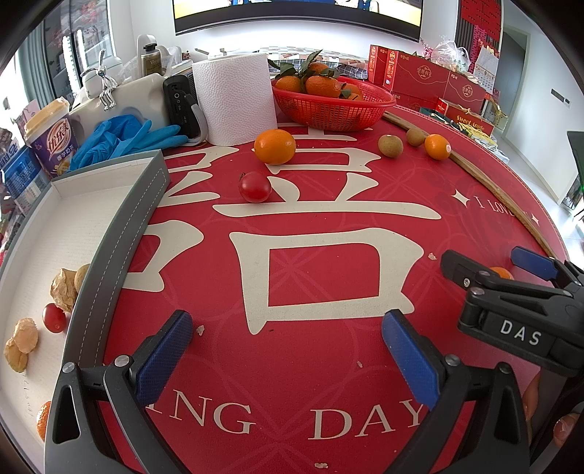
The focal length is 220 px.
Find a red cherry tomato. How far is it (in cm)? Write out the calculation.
Position in the image: (255, 187)
Opposite edges: (249, 172), (260, 203)
Apparent size = √((260 - 249)² + (203 - 172)²) = 33 px
Physical size ≈ 2.4 cm
Depth = focal length · physical size / apparent size = 220 · 2.4 / 33 = 16.0 cm
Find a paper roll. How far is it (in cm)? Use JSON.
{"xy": [233, 98], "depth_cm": 17.8}
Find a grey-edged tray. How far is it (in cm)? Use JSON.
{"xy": [120, 233], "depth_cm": 11.9}
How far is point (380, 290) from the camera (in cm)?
12.3
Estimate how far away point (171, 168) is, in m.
0.201
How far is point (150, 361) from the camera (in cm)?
6.5
